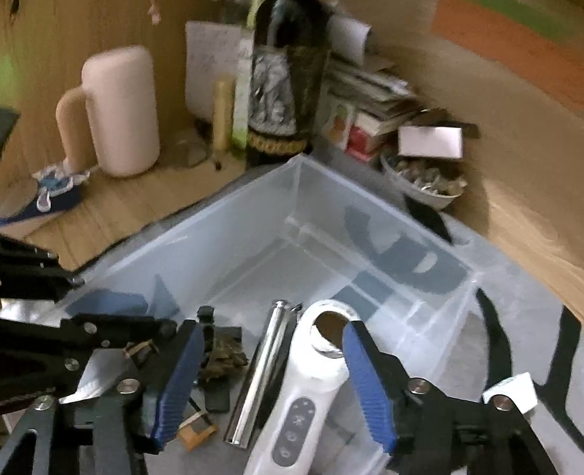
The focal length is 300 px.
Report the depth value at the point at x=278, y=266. Approximately 24.9 cm
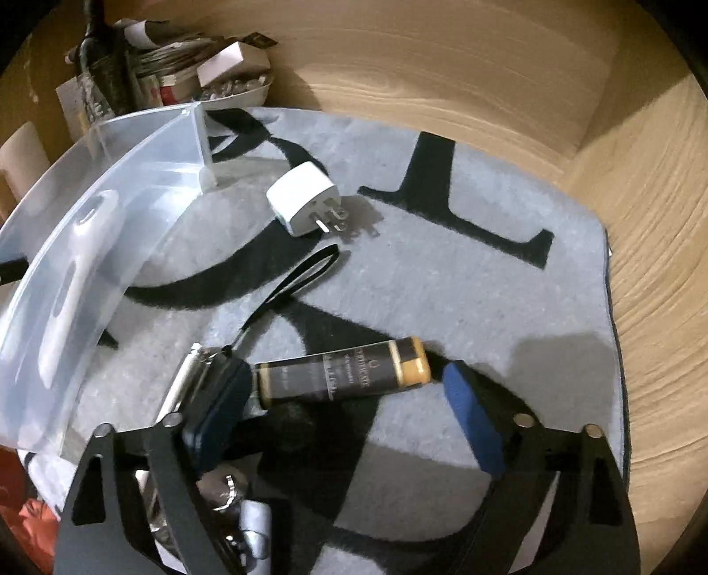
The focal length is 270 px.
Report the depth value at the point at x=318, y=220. Approximately 16.4 cm
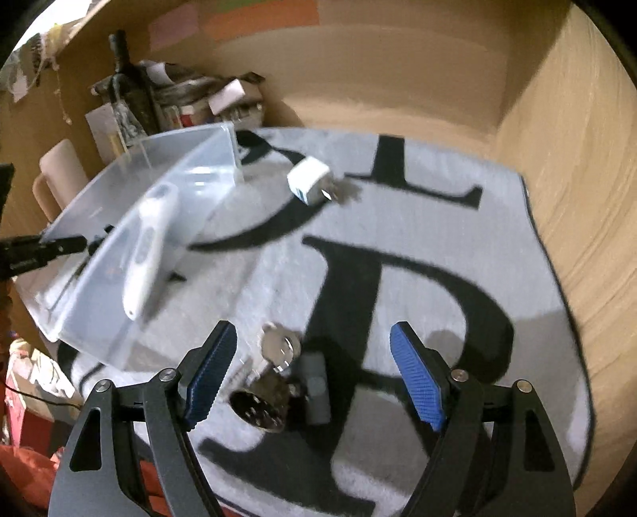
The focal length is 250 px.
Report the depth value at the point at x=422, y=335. Approximately 14.7 cm
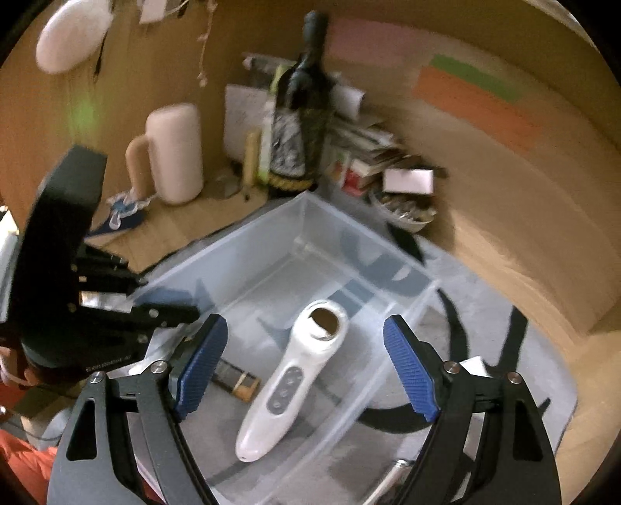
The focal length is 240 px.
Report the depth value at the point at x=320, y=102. Approximately 24.1 cm
